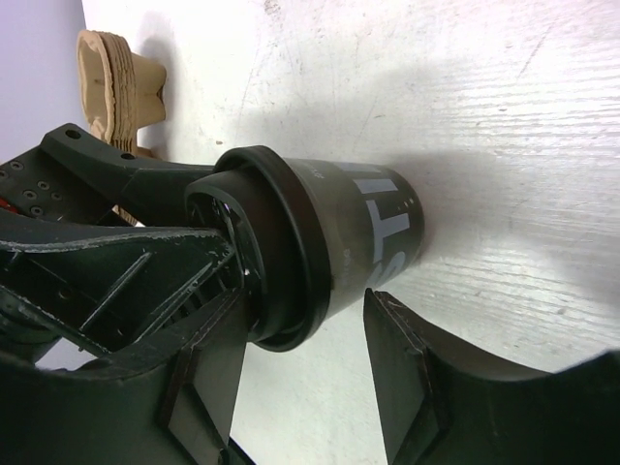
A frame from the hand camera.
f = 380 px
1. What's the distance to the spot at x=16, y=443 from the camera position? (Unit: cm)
4 centimeters.
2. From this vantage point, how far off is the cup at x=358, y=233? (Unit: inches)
6 inches.
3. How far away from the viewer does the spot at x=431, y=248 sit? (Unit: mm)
205 millimeters.
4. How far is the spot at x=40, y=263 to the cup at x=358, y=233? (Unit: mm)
138 millimeters.
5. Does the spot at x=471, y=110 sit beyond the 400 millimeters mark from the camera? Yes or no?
No.
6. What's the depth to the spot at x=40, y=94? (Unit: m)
0.60 meters.
